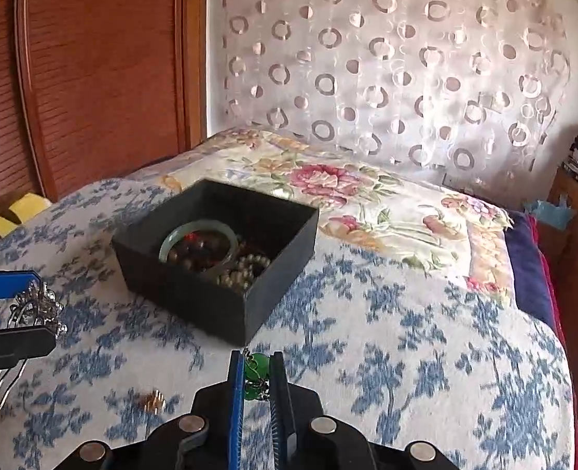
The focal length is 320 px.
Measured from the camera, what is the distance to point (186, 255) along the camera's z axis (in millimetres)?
278

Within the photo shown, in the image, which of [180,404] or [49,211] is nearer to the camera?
[180,404]

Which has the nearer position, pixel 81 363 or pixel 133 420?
pixel 133 420

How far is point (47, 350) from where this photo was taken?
118 mm

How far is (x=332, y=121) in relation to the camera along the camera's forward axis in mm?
2041

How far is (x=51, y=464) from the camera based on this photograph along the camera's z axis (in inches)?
4.69

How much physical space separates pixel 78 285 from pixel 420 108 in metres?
2.019

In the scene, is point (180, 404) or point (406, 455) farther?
point (180, 404)

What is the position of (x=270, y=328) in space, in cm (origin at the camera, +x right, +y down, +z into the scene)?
(-1.4, 7.2, 23.9)

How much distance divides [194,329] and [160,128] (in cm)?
122.5

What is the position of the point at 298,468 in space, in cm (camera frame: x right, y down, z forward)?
(0.4, 5.7, 6.3)

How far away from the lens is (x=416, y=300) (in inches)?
10.90

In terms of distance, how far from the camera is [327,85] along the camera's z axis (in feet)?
6.330

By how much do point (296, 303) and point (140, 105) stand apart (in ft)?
3.798

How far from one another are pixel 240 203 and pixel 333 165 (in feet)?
3.506

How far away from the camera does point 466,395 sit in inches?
7.65

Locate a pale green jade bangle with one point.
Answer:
(199, 245)

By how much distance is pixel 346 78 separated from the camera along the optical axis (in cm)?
185.8
